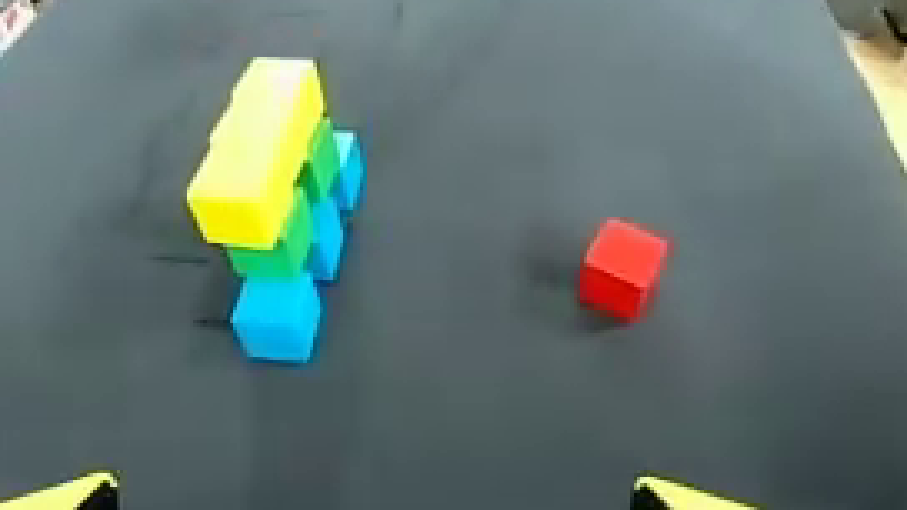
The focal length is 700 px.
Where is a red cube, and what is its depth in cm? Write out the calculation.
Pixel: (625, 258)
Opposite edges: (603, 312), (636, 229)
Size in the image = √((636 − 603)² + (312 − 229)²) = 89 px
Physical size ≈ 4.1 cm
Depth = focal length × physical size / size in the image = 700 × 4.1 / 89 = 32.2 cm
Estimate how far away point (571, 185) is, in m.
0.370
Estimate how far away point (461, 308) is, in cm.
32.8
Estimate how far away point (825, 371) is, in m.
0.275
